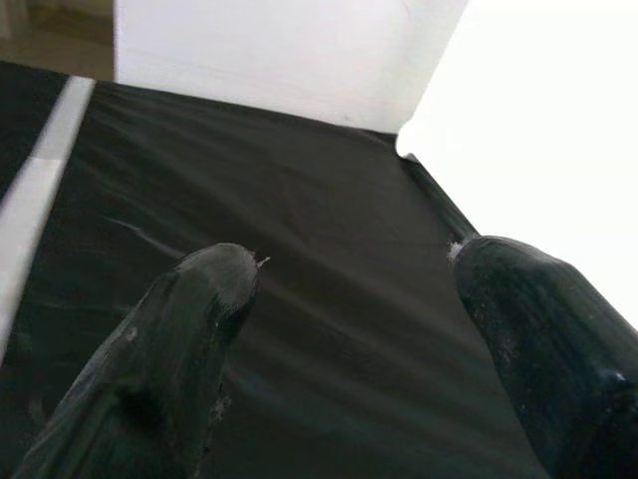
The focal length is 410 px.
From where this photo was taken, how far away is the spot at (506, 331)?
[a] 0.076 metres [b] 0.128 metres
[a]

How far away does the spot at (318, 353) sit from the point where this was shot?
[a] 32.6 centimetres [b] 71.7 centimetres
[a]

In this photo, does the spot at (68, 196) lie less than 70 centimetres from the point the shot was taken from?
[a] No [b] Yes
[b]

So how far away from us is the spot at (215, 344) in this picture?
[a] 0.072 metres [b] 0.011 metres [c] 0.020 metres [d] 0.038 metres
[a]

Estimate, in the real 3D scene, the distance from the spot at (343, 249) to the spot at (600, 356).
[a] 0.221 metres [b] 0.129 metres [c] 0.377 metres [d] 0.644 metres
[c]

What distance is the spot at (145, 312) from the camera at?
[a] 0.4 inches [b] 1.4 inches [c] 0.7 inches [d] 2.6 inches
[d]

